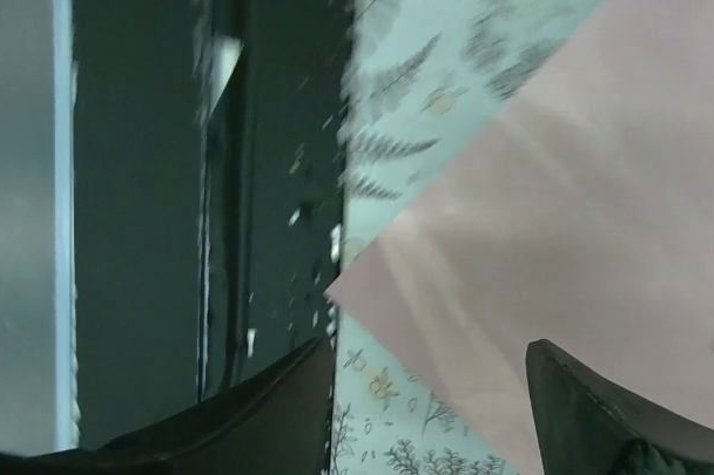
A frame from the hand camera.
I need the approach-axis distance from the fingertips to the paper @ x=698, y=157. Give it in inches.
roughly 4 inches
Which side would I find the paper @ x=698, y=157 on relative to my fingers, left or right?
right
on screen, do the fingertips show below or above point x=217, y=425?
above
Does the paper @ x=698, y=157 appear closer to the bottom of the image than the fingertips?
no
